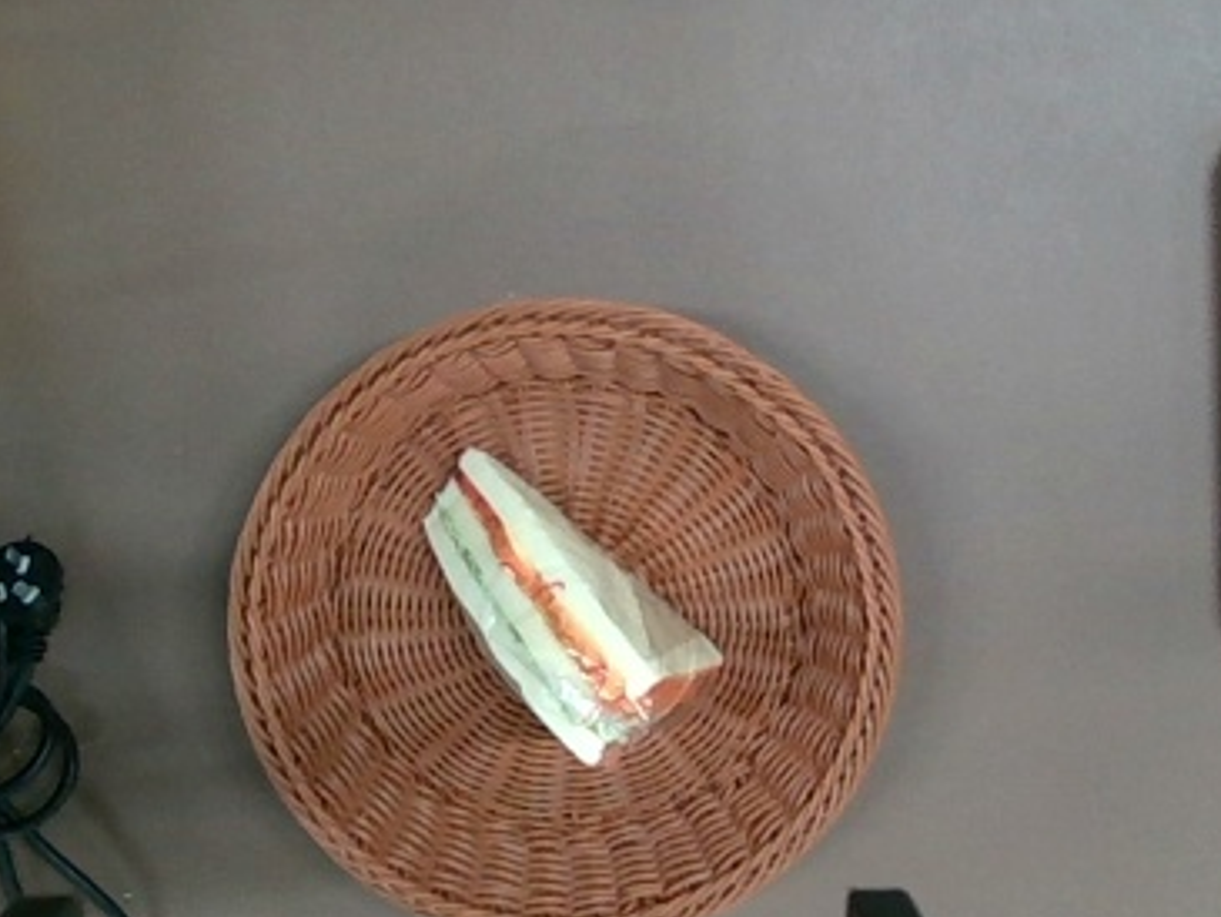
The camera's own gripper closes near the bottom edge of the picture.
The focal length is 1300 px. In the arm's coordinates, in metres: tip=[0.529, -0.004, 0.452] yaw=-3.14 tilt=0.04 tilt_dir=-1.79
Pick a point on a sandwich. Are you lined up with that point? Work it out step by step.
Sandwich: pixel (567, 604)
Spot straight below the gripper: (598, 466)
Error right in the image ≈ -0.012 m
Error up in the image ≈ -0.046 m
Image right, in the arm's axes = (cos(yaw), sin(yaw)) = (cos(-3.14), sin(-3.14)) = (-1.000, -0.002)
Image up, in the arm's axes = (-sin(yaw), cos(yaw)) = (0.002, -1.000)
Move = error right × image right + error up × image up = -0.012 × (-1.000, -0.002) + (-0.046) × (0.002, -1.000) = (0.012, 0.046) m
Goal = tip + move = (0.529, -0.004) + (0.012, 0.046) = (0.541, 0.042) m
Distance to move = √(0.012² + 0.046²) = 0.048 m
Lined up (within 0.02 m)? 0.048 ≥ 0.02, so no
